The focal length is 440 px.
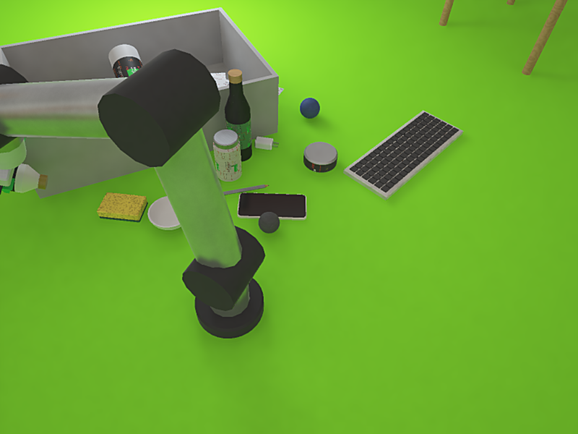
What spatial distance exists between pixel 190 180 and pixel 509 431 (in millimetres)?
640

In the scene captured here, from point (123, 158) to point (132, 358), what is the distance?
0.477 metres

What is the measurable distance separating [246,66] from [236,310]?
2.406ft

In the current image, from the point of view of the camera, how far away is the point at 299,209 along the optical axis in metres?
0.994

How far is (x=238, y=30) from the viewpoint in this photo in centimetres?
119.7

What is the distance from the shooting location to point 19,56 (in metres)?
1.129

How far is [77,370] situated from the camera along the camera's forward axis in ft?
2.451

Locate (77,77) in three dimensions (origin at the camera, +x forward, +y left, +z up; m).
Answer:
(1.232, 0.596, 0.394)

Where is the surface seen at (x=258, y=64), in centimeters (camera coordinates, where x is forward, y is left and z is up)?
(112.4, 7.9, 39.3)

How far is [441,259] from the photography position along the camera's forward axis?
92.6 cm

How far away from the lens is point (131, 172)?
3.485ft

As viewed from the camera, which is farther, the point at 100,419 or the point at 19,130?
the point at 100,419

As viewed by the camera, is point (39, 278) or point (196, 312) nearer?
point (196, 312)

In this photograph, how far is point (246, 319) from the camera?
30.78 inches

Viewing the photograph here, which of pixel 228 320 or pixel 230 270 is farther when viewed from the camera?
pixel 228 320

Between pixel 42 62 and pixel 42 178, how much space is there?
46.1 centimetres

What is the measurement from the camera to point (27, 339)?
780 millimetres
